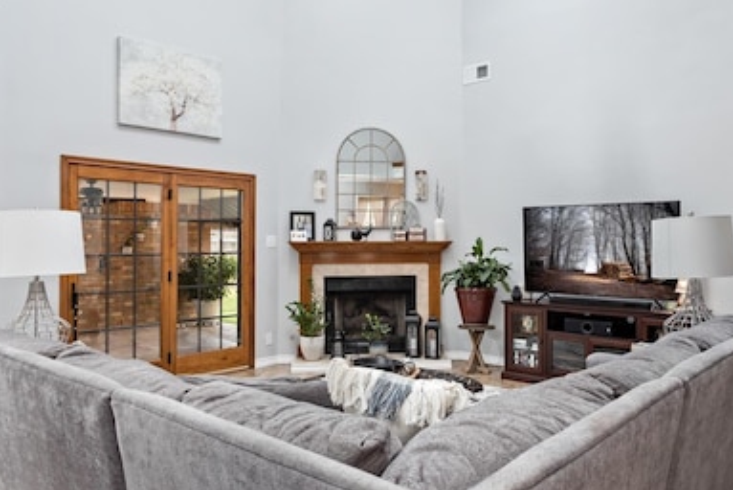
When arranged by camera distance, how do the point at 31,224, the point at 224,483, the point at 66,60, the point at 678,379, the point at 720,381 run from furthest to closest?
the point at 66,60, the point at 31,224, the point at 720,381, the point at 678,379, the point at 224,483

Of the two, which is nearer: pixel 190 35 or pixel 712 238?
pixel 712 238

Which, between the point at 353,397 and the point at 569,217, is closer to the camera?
the point at 353,397

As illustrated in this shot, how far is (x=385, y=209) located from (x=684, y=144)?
283 cm

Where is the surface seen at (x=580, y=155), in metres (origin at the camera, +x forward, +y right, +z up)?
(5.45, 1.89, 0.78)

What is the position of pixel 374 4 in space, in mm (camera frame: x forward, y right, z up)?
(6472, 94, 2407)

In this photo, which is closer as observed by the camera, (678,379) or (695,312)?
(678,379)

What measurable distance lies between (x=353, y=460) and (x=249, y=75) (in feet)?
18.0

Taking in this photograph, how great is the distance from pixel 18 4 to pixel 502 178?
13.4 ft

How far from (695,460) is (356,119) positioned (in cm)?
524

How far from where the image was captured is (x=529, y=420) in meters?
1.22

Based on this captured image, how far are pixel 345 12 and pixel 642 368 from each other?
5548mm

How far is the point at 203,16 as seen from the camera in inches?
228

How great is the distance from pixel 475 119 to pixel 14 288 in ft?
13.9

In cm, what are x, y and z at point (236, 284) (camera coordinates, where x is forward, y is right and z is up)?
(608, -123, -38)

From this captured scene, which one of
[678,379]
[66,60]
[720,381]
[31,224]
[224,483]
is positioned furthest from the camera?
[66,60]

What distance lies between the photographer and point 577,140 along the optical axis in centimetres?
548

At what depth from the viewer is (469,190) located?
6305mm

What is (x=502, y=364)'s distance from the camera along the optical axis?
6.00 meters

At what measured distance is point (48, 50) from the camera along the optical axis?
479 centimetres

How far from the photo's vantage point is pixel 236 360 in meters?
6.03

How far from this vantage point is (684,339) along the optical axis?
2.16 metres

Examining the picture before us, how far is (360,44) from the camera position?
645 centimetres
